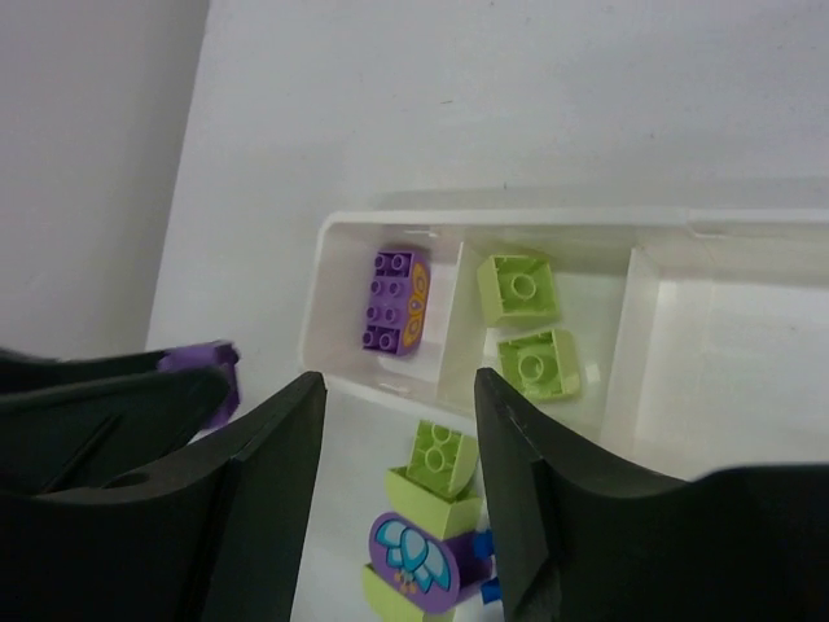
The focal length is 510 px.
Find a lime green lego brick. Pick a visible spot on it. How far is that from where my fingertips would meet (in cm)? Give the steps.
Where the fingertips would meet: pixel (399, 380), depth ≈ 14.9 cm
Lime green lego brick: pixel (539, 363), depth ≈ 24.7 cm
Forward = object depth - fingertip depth = 24.7 - 14.9 = 9.8 cm
Right of the fingertips ≈ 6.4 cm
Down from the fingertips ≈ 0.4 cm
Total distance = √(forward² + right² + down²) = √(9.8² + 6.4² + 0.4²) = 11.7 cm
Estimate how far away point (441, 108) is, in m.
0.338
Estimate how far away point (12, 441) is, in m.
0.156
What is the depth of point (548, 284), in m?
0.253
